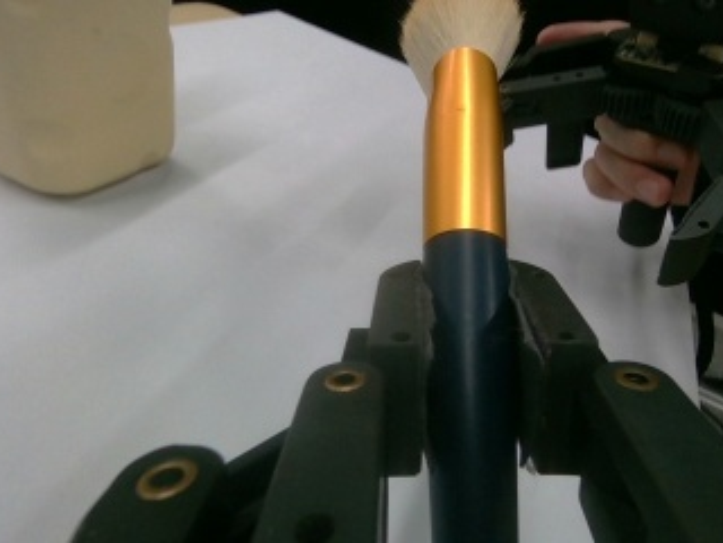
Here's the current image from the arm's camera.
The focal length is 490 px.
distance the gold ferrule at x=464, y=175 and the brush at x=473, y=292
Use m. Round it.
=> It comes to 0.02 meters.
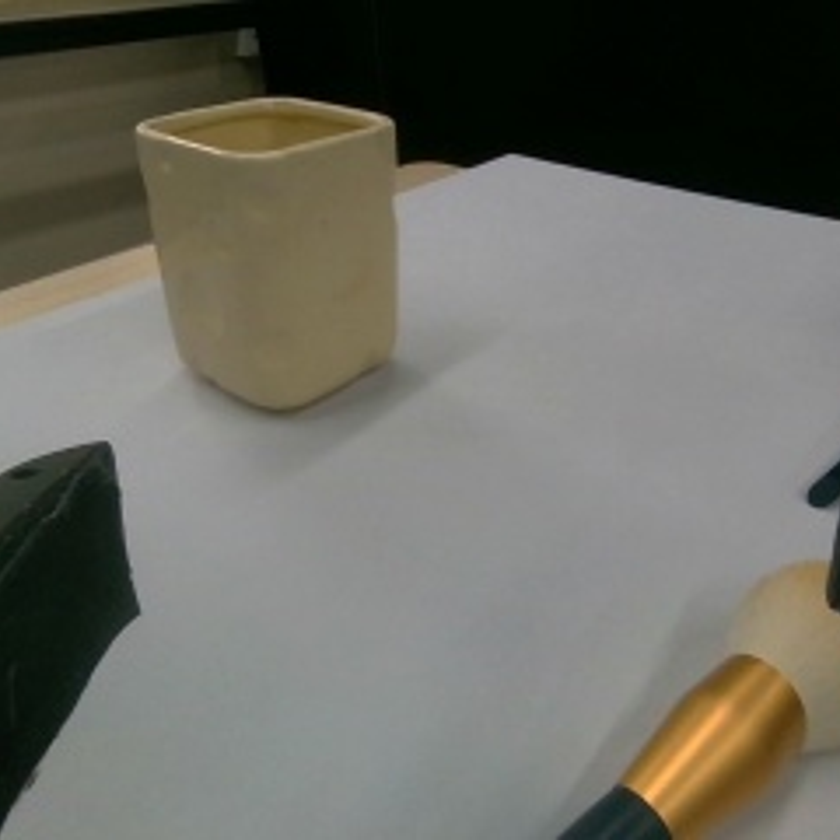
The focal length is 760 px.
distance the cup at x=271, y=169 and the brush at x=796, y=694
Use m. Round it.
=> It comes to 0.22 meters.
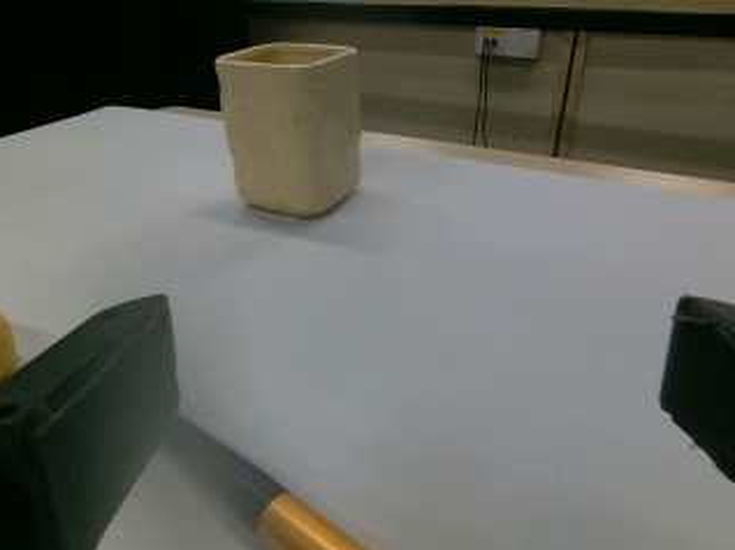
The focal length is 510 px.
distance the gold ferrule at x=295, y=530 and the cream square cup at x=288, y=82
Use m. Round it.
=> It comes to 0.26 meters.
